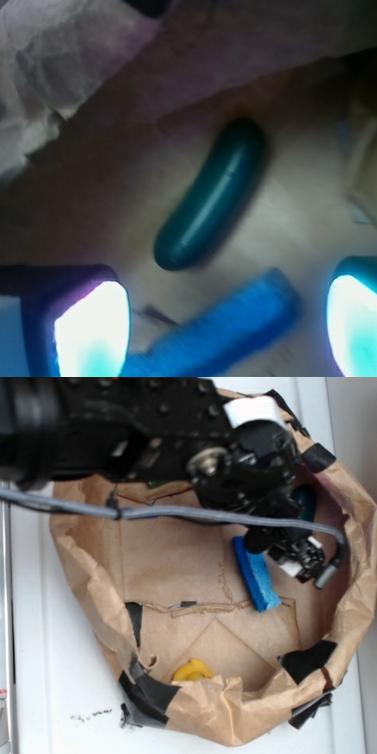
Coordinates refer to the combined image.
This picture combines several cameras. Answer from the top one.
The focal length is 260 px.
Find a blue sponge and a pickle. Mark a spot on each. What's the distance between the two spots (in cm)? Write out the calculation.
Blue sponge: at (221, 333), depth ~ 9.1 cm
Pickle: at (210, 193), depth ~ 11.1 cm
Difference across the image ~ 5.0 cm
Depth difference = 11.1 - 9.1 = 2.0 cm
Total distance = sqrt(difference across the image**2 + depth difference**2) = sqrt(5.0**2 + 2.0**2) = 5.4 cm
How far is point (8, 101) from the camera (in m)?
0.056
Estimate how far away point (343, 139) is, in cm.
11.4
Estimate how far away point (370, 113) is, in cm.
11.0
